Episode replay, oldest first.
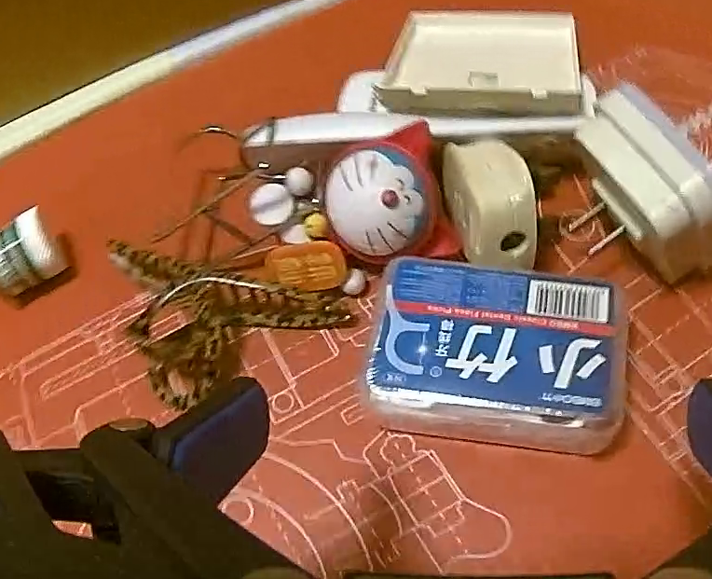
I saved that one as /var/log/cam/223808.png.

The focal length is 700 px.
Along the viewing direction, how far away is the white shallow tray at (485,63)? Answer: 0.310 m
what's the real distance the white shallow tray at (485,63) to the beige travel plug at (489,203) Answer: 0.112 m
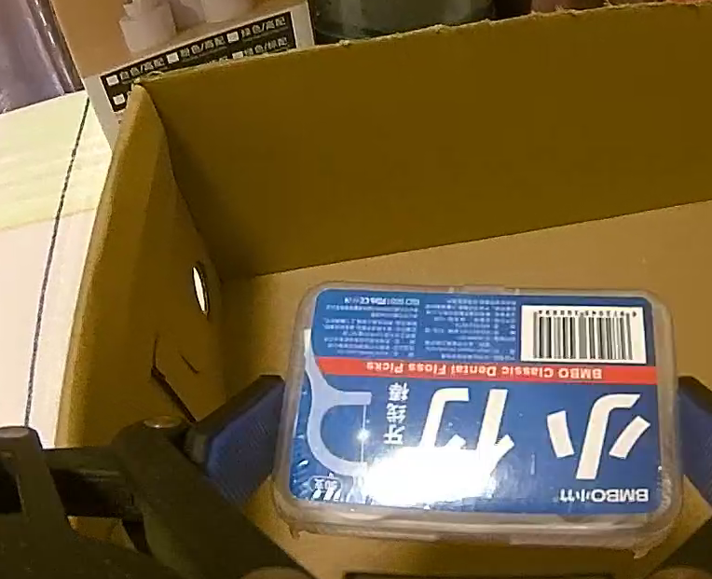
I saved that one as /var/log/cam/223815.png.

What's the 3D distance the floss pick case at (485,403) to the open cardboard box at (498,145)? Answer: 0.193 m
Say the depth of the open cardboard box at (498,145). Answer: 0.301 m
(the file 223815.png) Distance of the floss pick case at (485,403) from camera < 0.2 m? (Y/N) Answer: Y
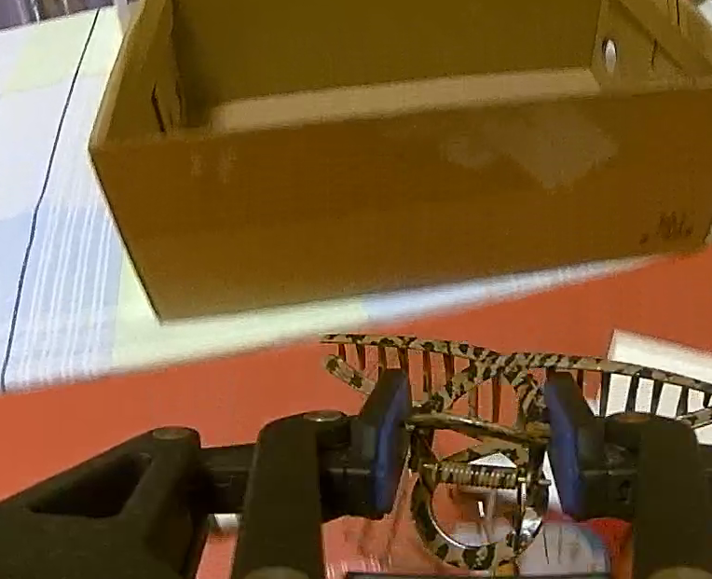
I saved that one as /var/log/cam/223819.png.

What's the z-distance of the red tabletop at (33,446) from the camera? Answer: 0.345 m
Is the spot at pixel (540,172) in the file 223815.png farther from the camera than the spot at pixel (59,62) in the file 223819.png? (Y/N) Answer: N
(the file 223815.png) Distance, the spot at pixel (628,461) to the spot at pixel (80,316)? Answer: 0.152 m
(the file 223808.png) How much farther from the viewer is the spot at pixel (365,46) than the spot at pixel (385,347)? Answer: 0.124 m
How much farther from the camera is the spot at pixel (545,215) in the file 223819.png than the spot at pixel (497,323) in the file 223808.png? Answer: 0.137 m
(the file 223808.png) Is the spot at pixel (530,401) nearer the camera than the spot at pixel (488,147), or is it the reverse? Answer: The spot at pixel (530,401)
